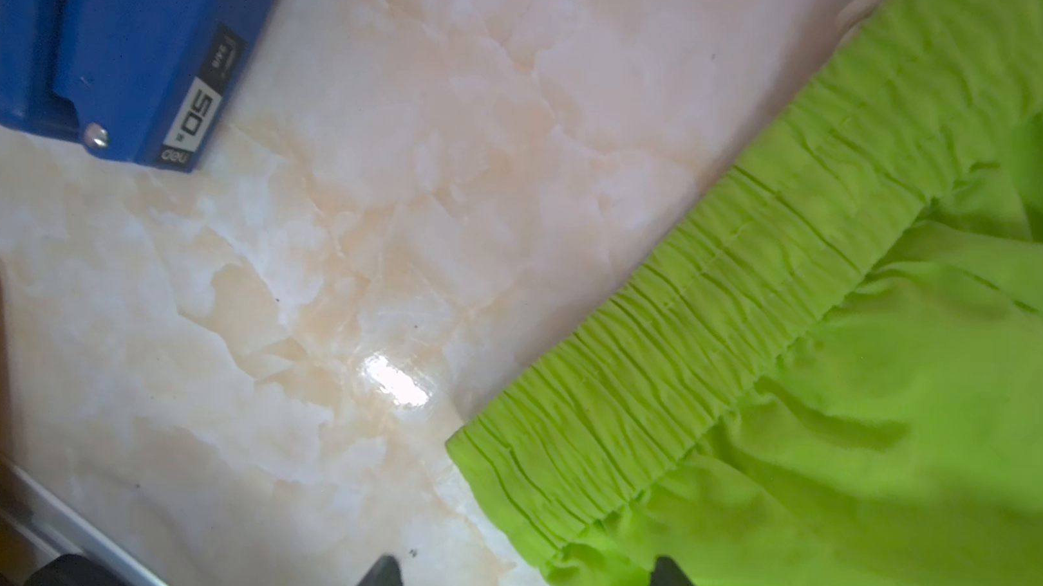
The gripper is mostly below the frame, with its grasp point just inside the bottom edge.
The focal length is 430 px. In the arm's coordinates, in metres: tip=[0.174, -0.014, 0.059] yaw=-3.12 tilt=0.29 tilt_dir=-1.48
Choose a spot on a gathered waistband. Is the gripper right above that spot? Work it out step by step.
Gathered waistband: at (689, 365)
Going straight down, the gripper lands at: (522, 478)
Error right in the image ≈ 0.051 m
Error up in the image ≈ 0.035 m
Image right, in the arm's axes = (cos(yaw), sin(yaw)) = (cos(-3.12), sin(-3.12)) = (-1.000, -0.022)
Image up, in the arm's axes = (-sin(yaw), cos(yaw)) = (0.022, -1.000)
Move = error right × image right + error up × image up = 0.051 × (-1.000, -0.022) + 0.035 × (0.022, -1.000) = (-0.050, -0.036) m
New position = tip + move = (0.174, -0.014) + (-0.050, -0.036) = (0.124, -0.050) m
Length of the move = √((-0.050)² + (-0.036)²) = 0.062 m
Lined up (within 0.02 m)? 0.062 ≥ 0.02, so no
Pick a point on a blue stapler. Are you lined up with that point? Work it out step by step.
Blue stapler: at (127, 57)
Going straight down, the gripper lands at: (522, 478)
Error right in the image ≈ -0.100 m
Error up in the image ≈ 0.113 m
Image right, in the arm's axes = (cos(yaw), sin(yaw)) = (cos(-3.12), sin(-3.12)) = (-1.000, -0.022)
Image up, in the arm's axes = (-sin(yaw), cos(yaw)) = (0.022, -1.000)
Move = error right × image right + error up × image up = -0.100 × (-1.000, -0.022) + 0.113 × (0.022, -1.000) = (0.102, -0.111) m
New position = tip + move = (0.174, -0.014) + (0.102, -0.111) = (0.276, -0.125) m
Length of the move = √(0.102² + (-0.111)²) = 0.151 m
Lined up (within 0.02 m)? 0.151 ≥ 0.02, so no
